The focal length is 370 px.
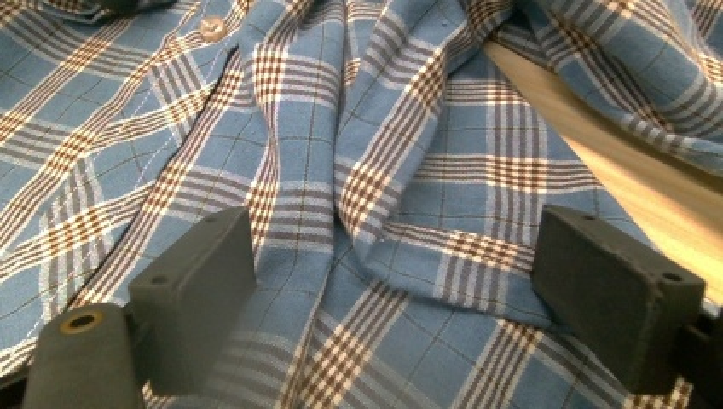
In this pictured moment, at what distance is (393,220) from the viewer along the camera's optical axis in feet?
0.345

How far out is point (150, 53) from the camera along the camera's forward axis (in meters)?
0.148

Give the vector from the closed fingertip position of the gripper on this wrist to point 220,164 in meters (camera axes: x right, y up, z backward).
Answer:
(-0.052, 0.019, -0.003)

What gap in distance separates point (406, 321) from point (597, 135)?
0.294 feet

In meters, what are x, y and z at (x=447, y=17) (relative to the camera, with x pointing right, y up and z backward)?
(0.028, 0.061, -0.120)

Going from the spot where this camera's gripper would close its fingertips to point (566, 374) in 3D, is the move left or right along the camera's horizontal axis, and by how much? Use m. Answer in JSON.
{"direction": "right", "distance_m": 0.040}

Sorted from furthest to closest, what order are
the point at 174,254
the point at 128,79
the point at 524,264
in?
the point at 128,79
the point at 524,264
the point at 174,254

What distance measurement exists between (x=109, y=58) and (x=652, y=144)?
19.9 cm

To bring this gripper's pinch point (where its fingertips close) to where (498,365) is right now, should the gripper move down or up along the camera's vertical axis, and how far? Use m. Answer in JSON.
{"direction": "down", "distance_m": 0.032}

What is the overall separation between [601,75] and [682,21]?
0.079 feet

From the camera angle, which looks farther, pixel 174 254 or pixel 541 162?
pixel 541 162

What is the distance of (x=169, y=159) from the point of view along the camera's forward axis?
11.7cm

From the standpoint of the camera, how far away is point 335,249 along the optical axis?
0.330ft

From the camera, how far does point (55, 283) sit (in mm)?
94

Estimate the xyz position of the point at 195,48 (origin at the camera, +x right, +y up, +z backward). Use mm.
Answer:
(-65, 61, -144)

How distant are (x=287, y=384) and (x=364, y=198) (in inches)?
1.90

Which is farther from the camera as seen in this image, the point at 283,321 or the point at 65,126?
the point at 65,126

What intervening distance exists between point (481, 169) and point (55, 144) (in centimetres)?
14.3

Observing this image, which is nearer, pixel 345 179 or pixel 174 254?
pixel 174 254

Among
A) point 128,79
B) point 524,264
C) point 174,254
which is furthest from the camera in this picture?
point 128,79

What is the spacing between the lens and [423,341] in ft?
0.298

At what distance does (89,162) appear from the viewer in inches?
4.64

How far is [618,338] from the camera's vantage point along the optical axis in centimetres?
6.4

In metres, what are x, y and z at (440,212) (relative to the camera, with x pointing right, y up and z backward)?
(0.023, -0.002, -0.108)

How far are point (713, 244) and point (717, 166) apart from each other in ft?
0.074

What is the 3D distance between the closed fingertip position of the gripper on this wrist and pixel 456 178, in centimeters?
2.5

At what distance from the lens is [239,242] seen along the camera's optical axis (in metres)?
0.079
